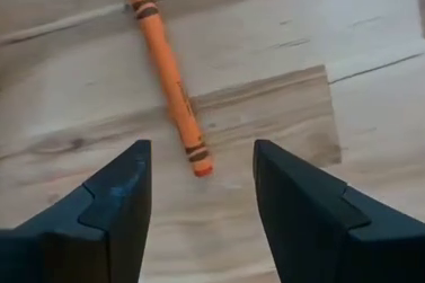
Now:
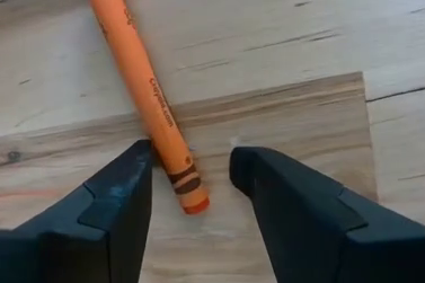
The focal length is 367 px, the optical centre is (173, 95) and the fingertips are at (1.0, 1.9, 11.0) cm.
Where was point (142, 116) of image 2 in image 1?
[171, 108]
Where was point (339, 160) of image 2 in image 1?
[311, 125]
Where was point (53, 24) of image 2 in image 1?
[111, 42]
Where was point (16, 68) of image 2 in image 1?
[81, 75]
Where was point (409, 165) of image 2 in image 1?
[358, 123]
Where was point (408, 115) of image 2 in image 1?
[355, 90]
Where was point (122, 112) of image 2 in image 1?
[158, 104]
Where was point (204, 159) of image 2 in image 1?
[213, 134]
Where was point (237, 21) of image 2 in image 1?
[240, 36]
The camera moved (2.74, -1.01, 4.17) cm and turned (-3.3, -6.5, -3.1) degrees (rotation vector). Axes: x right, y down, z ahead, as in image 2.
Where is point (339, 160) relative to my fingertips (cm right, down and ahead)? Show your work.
In image 1: (311, 125)
Lens distortion: small
Corrected for the turn = (311, 125) rotated by (3.3, 6.5, 3.1) degrees = (359, 114)
Parallax in y = 114 - 160 = -46 px
Pixels from centre = 114 - 95 = 19 px
Depth = (focal length × move down - pixels from centre × move ahead) / parallax = (367 × (-1.01) - 19 × 4.17) / (-46) = (-370.67 - 79.23) / (-46) = -449.9 / (-46) = 9.8 cm
Right of the camera = (x - centre x) × depth / focal length = (339 - 173) × 9.8 / 367 = 4.4 cm
Down from the camera = (y - centre y) × depth / focal length = (160 - 95) × 9.8 / 367 = 1.7 cm
Offset = (right, down, depth) - fingertips = (4.4, 1.7, 9.8) - (1.0, 1.9, 11.0) = (3.4, -0.2, -1.2) cm
Between the fingers? maybe
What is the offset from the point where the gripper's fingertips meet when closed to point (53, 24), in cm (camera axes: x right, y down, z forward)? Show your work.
In image 1: (111, 42)
Lens distortion: small
Corrected for the turn = (111, 42) rotated by (3.3, 6.5, 3.1) degrees = (156, 19)
Parallax in x = 156 - 53 = 103 px
Pixels from centre = 156 - 173 = -17 px
Depth = (focal length × move right - pixels from centre × move ahead) / parallax = (367 × 2.74 - (-17) × 4.17) / 103 = (1005.58 - (-70.89)) / 103 = 1076.47 / 103 = 10.5 cm
Right of the camera = (x - centre x) × depth / focal length = (53 - 173) × 10.5 / 367 = -3.4 cm
Down from the camera = (y - centre y) × depth / focal length = (24 - 95) × 10.5 / 367 = -2.0 cm
Offset = (right, down, depth) - fingertips = (-3.4, -2.0, 10.5) - (1.0, 1.9, 11.0) = (-4.4, -3.9, -0.5) cm
Between the fingers? no
